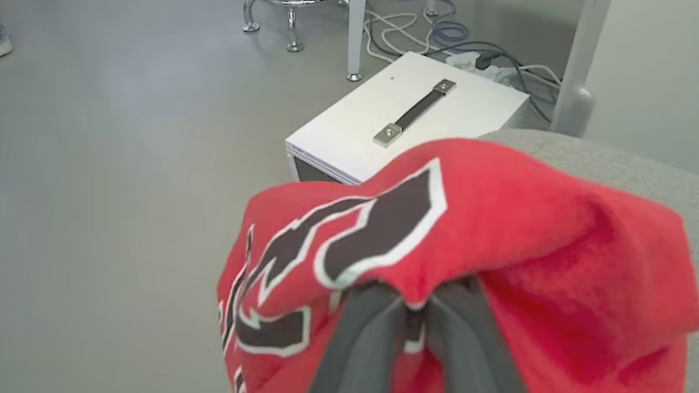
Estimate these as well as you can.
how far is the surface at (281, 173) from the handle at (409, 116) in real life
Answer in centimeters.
Somewhere around 31.1 cm.
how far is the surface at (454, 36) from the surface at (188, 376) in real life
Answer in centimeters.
Somewhere around 101.8 cm.
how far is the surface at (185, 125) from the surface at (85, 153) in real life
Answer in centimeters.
Somewhere around 20.7 cm.
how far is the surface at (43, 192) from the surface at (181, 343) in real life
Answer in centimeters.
Somewhere around 48.1 cm.
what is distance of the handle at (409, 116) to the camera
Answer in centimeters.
It's 69.7 cm away.
